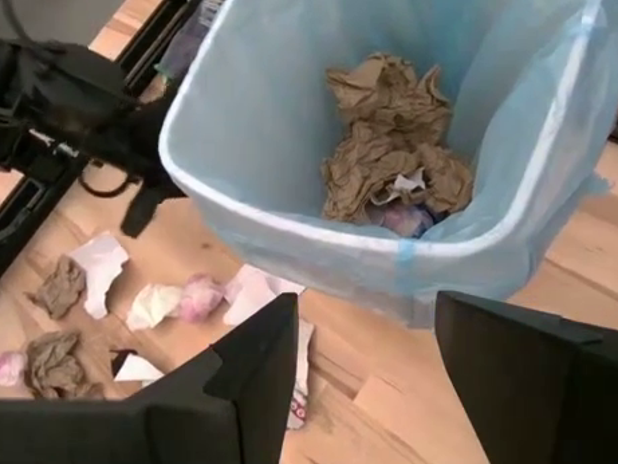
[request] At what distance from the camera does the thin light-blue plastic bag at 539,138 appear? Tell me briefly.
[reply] 0.158m or so.
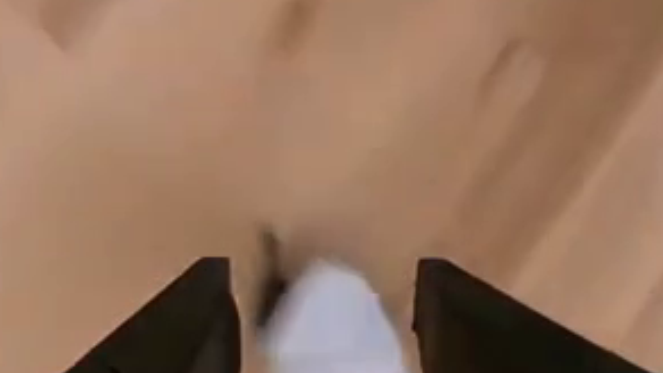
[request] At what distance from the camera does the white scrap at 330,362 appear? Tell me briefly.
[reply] 0.220m or so.
